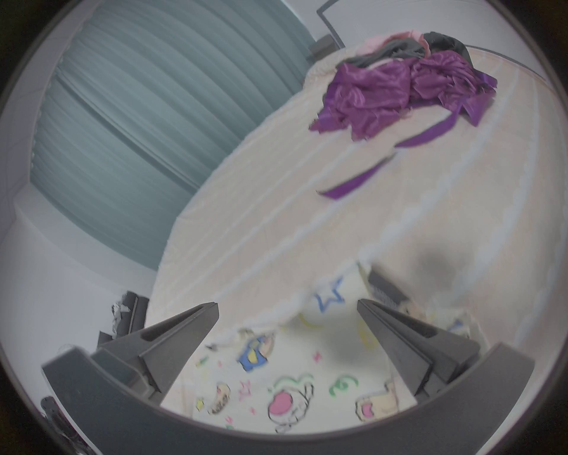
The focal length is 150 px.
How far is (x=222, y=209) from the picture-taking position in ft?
1.569

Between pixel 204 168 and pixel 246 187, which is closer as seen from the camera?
pixel 246 187

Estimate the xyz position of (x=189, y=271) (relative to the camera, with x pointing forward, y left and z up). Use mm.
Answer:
(415, 286, -131)

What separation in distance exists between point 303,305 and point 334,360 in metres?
0.074

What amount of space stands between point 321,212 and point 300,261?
0.237ft

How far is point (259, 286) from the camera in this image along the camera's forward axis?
0.684ft

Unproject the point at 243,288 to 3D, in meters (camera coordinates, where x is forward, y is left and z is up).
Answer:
(0.228, 0.062, -0.095)

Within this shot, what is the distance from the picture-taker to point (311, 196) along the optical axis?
9.26 inches

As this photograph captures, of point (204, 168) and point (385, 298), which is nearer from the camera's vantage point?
point (385, 298)

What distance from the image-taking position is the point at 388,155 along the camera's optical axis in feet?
0.571

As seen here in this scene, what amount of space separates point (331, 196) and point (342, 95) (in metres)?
0.221

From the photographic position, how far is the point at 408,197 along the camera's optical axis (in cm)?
13.5

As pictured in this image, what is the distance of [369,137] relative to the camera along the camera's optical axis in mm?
214

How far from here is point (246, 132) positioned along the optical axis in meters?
1.200

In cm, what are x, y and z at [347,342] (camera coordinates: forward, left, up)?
(8.6, -4.4, -7.8)

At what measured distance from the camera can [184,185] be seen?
1322 millimetres

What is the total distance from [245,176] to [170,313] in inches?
20.11

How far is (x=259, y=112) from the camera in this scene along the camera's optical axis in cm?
111.9

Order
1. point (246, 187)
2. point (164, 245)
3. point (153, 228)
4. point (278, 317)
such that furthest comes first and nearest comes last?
point (164, 245) > point (153, 228) > point (246, 187) > point (278, 317)

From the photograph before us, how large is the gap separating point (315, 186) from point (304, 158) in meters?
0.106

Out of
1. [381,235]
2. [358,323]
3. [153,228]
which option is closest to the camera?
[358,323]

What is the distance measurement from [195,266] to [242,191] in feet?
0.852

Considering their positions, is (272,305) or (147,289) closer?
(272,305)
